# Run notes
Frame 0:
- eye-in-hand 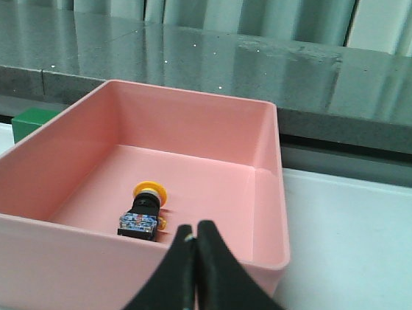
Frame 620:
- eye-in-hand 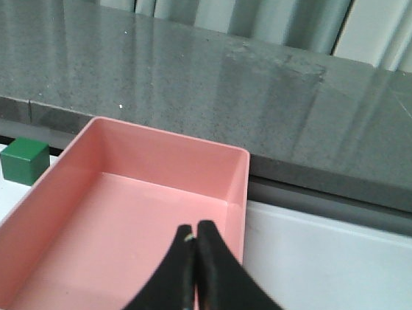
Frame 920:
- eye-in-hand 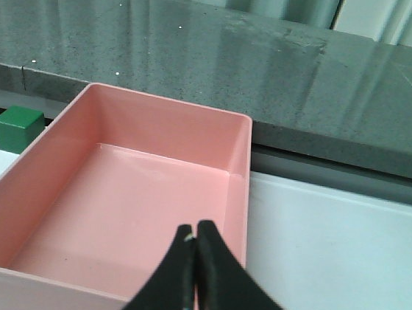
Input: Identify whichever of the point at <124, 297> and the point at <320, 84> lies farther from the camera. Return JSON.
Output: {"answer": "point at <320, 84>"}
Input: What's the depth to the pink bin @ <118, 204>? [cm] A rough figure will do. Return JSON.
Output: {"answer_cm": 47}
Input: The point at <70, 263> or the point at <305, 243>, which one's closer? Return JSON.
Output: {"answer": "point at <70, 263>"}
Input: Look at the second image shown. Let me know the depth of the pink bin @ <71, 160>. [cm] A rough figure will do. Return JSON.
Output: {"answer_cm": 47}
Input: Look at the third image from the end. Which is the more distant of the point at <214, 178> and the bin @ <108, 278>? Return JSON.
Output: {"answer": "point at <214, 178>"}
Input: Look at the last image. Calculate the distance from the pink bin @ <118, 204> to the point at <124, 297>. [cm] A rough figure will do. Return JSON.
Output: {"answer_cm": 21}
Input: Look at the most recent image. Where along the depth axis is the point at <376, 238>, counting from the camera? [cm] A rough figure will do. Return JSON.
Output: {"answer_cm": 52}
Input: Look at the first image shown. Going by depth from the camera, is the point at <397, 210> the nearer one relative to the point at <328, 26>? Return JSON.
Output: {"answer": true}
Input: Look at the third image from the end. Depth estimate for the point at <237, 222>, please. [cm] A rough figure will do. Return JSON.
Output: {"answer_cm": 42}
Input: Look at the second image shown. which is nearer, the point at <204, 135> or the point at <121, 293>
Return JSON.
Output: {"answer": "point at <121, 293>"}
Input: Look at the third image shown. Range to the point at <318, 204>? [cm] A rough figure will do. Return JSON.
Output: {"answer_cm": 56}
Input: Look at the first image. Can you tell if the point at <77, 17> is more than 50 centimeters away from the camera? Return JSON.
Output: {"answer": true}
